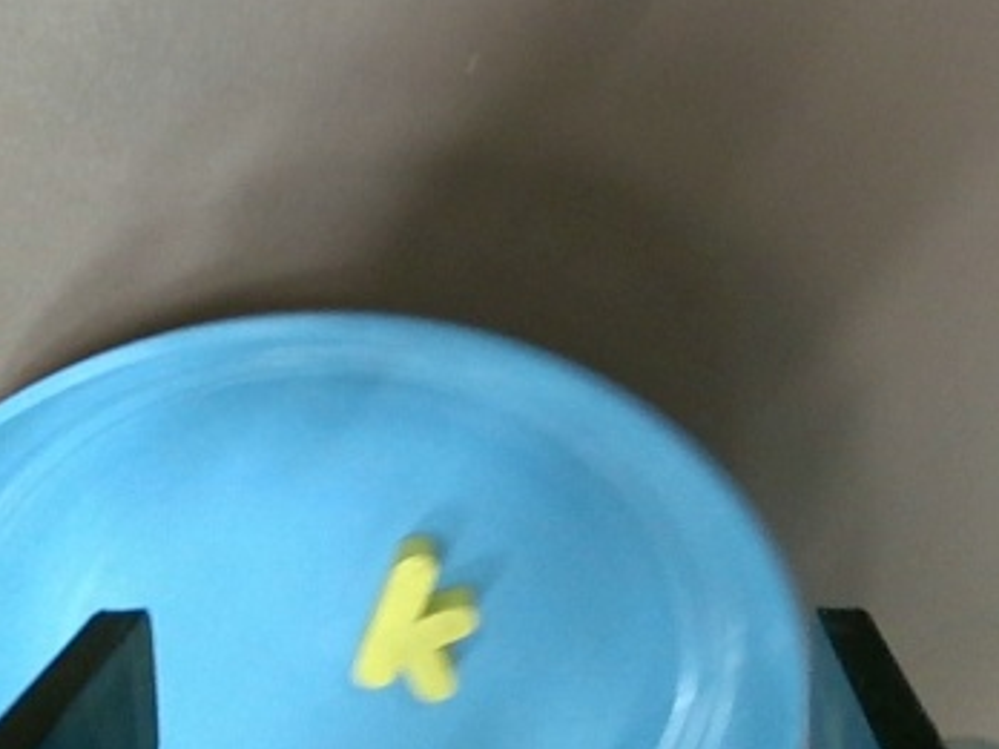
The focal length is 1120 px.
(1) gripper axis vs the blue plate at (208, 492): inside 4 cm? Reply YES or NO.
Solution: NO
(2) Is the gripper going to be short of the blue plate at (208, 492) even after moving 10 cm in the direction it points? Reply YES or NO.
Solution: NO
